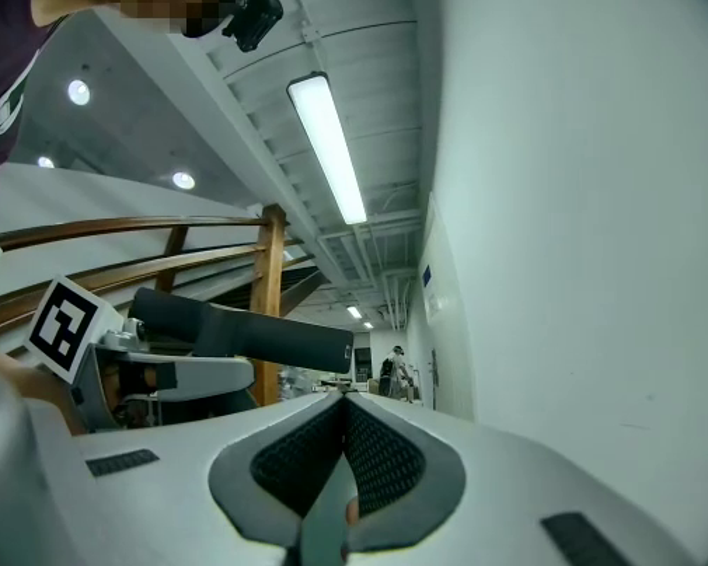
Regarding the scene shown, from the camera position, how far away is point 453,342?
4.326 ft

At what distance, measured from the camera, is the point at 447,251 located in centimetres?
126.6

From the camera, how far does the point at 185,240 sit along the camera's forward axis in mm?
2122

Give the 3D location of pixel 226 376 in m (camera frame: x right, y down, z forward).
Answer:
(-0.098, 0.073, 0.140)

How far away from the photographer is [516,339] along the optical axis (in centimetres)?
59.1

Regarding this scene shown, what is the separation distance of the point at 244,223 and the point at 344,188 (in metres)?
0.74

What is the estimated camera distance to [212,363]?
13.6 cm

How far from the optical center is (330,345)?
21.3 cm

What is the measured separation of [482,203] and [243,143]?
4.589 ft

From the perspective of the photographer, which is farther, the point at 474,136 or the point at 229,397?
the point at 474,136

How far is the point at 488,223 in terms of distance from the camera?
2.344 feet

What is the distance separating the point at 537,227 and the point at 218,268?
10.729 feet

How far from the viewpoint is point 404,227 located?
211.6 cm

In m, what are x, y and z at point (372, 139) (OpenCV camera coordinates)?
(0.145, -1.085, 1.414)

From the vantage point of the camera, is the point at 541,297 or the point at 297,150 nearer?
the point at 541,297

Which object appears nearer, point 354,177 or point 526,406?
point 526,406

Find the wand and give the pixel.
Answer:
[320,540]

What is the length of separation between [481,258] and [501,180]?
1.144 ft
